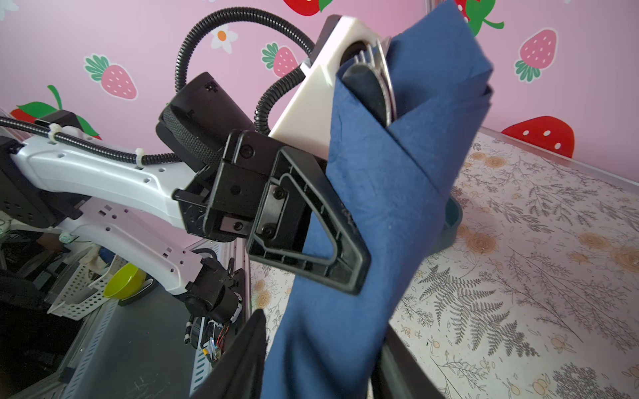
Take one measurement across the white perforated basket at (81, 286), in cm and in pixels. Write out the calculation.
True span ≈ 14.3 cm
Opposite edges: (71, 276), (107, 300)
Apparent span = √((107 - 71)² + (300 - 276)²) = 43 px
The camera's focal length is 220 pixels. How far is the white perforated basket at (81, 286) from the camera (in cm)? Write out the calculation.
Distance = focal length · true span / apparent span = 220 · 14.3 / 43 = 73.2 cm
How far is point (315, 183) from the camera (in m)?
0.10
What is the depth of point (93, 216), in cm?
31.3
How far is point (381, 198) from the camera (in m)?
0.07
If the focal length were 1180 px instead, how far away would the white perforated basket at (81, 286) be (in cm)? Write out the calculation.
Distance = focal length · true span / apparent span = 1180 · 14.3 / 43 = 392.4 cm
